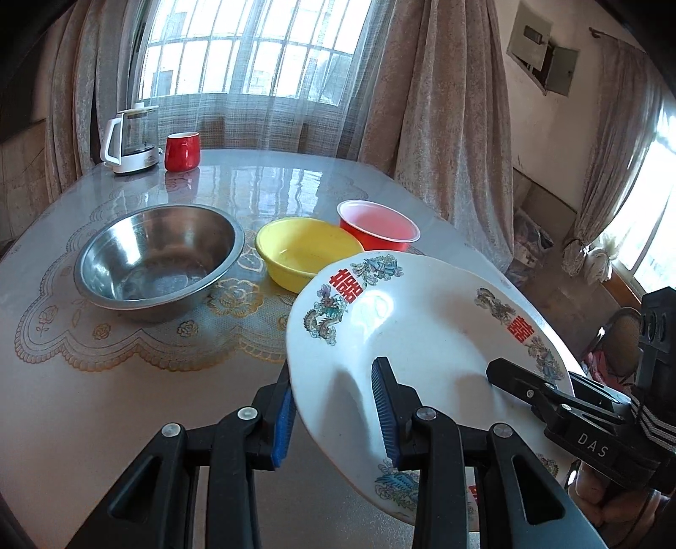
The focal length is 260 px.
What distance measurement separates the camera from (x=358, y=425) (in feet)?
0.328

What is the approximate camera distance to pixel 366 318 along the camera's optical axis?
0.165 metres

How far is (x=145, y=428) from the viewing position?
0.411 feet

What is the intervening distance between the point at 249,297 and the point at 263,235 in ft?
0.221

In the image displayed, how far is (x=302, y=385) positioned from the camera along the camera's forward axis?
0.099 metres

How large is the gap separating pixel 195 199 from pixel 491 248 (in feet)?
4.558

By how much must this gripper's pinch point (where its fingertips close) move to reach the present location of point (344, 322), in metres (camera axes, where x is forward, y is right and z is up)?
(0.019, 0.005, 0.019)

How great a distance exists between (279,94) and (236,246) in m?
0.990

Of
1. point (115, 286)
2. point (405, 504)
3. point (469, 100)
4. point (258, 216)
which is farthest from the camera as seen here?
point (469, 100)

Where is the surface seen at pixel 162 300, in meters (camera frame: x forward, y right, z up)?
(0.150, -0.119, -0.004)

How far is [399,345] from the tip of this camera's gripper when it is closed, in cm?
5.3

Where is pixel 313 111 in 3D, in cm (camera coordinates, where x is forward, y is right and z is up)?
(90.0, -9.6, 78.0)

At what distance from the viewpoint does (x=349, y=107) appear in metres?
0.910

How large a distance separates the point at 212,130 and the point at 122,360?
1.051m

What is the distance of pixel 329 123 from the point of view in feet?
3.087

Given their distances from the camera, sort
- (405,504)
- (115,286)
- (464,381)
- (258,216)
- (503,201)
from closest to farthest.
(405,504), (464,381), (115,286), (258,216), (503,201)

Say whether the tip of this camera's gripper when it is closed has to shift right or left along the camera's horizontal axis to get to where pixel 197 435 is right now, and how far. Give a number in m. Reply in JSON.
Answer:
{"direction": "left", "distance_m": 0.046}

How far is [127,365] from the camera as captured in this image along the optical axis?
15.3 centimetres

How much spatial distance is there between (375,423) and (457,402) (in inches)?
2.55

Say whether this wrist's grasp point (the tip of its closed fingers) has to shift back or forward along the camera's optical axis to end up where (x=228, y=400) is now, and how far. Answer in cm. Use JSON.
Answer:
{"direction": "forward", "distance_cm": 3.3}

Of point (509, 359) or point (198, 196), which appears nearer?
point (509, 359)

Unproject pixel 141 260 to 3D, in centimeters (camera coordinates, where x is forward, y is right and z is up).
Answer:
(22.8, -21.6, 3.8)

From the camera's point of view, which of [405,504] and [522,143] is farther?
[522,143]

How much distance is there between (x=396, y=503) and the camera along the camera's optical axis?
68 millimetres

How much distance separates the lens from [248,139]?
34.28 inches

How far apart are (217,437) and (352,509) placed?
0.123 m
